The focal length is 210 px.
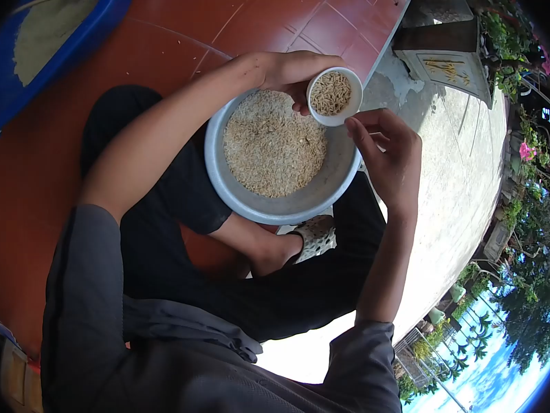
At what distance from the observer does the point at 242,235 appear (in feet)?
1.377

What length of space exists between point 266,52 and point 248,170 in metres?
0.227

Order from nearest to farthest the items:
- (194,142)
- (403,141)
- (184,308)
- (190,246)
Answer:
(403,141) → (194,142) → (184,308) → (190,246)

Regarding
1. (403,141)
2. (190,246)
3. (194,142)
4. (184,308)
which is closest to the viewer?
(403,141)

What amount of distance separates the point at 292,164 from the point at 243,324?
358 millimetres

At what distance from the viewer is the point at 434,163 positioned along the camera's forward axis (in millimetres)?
1141

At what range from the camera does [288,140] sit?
1.301 feet

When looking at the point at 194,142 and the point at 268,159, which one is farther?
the point at 268,159

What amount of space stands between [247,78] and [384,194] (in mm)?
214

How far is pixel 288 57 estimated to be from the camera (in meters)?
0.202

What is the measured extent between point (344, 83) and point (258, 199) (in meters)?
0.269

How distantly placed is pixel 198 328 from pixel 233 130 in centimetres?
37.7

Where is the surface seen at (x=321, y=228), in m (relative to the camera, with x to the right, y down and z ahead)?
(0.135, 0.064, 0.605)

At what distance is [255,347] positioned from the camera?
41.3 cm

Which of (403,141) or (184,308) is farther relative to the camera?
(184,308)

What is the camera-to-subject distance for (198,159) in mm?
303

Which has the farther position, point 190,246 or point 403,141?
point 190,246

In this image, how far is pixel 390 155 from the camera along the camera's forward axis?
213mm

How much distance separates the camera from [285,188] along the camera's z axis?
447 mm

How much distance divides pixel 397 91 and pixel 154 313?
120.5 centimetres

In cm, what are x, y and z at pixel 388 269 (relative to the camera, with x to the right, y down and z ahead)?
(17.0, 9.4, 27.4)

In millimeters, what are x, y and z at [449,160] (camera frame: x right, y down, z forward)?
(1388, -371, 1218)

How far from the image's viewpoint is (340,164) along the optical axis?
1.403 ft
